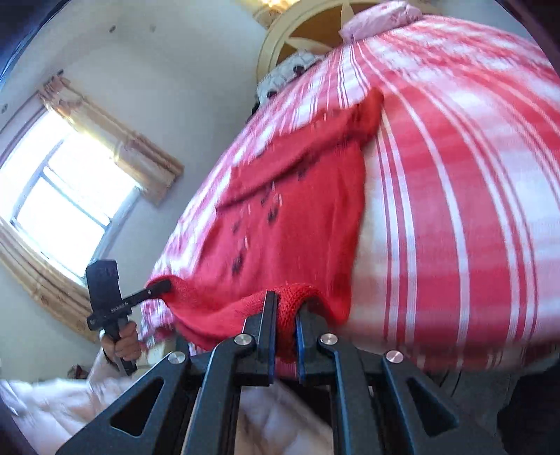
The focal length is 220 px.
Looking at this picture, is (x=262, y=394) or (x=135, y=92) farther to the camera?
(x=135, y=92)

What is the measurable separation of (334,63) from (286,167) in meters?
0.939

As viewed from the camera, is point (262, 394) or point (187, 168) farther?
point (187, 168)

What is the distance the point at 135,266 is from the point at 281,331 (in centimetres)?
174.8

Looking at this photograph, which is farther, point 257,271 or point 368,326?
point 257,271

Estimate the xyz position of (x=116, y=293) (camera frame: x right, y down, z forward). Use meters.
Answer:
(-0.299, 0.094, 0.297)

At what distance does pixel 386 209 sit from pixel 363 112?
0.184 m

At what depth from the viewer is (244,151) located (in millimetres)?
747

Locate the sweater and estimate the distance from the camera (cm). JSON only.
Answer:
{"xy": [286, 224], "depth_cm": 26.7}

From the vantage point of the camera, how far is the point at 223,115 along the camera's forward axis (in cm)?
205.7

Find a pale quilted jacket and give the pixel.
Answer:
(52, 399)

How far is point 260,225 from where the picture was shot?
0.315 m

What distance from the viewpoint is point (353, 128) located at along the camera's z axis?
0.810ft

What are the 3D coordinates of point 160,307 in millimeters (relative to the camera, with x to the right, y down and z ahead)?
(-332, 183, 504)

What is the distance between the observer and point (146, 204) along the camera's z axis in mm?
1502

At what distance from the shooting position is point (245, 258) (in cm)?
30.1

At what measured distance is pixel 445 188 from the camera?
0.138m

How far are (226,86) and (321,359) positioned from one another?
2453 millimetres

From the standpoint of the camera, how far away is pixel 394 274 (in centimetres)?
15.0
